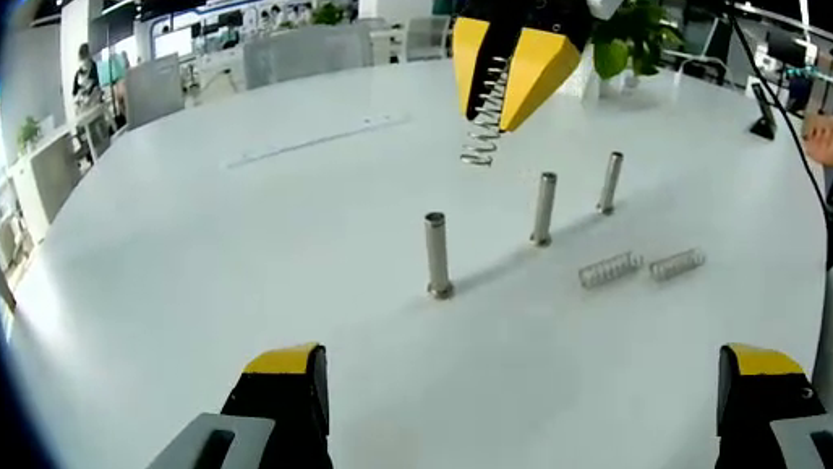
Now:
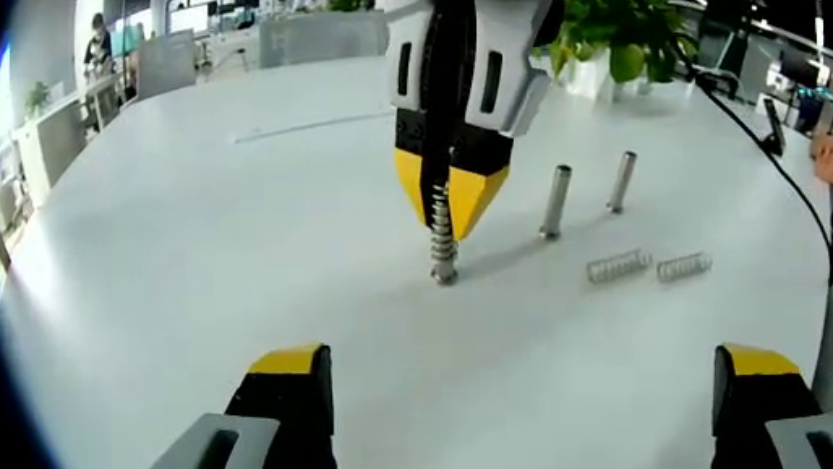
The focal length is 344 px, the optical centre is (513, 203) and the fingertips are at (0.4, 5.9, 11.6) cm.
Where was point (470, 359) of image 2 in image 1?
[468, 370]
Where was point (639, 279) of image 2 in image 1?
[631, 281]
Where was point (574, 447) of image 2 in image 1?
[572, 451]
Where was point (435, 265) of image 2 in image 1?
[431, 279]
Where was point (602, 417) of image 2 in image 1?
[598, 420]
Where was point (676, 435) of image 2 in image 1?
[680, 438]
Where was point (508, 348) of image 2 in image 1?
[504, 357]
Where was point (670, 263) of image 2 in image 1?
[663, 262]
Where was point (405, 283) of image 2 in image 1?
[402, 300]
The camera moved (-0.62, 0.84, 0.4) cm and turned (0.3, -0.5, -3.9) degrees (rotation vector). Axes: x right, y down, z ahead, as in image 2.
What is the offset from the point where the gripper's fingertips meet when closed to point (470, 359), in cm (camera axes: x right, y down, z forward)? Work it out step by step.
In image 1: (468, 370)
Lens distortion: too large to triangulate
Depth: about 16.1 cm
Right of the camera: about -2.2 cm
Down from the camera: about 7.9 cm
Offset = (right, down, depth) - fingertips = (-2.2, 7.9, 16.1) - (0.4, 5.9, 11.6) = (-2.6, 2.0, 4.5) cm
If I closed now, would that point be between the fingertips? no
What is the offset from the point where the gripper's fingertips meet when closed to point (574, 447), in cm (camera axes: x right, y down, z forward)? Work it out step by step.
In image 1: (572, 451)
Lens distortion: too large to triangulate
Depth: about 12.4 cm
Right of the camera: about 2.7 cm
Down from the camera: about 10.9 cm
Offset = (right, down, depth) - fingertips = (2.7, 10.9, 12.4) - (0.4, 5.9, 11.6) = (2.3, 5.0, 0.8) cm
If I closed now, would that point be between the fingertips? no
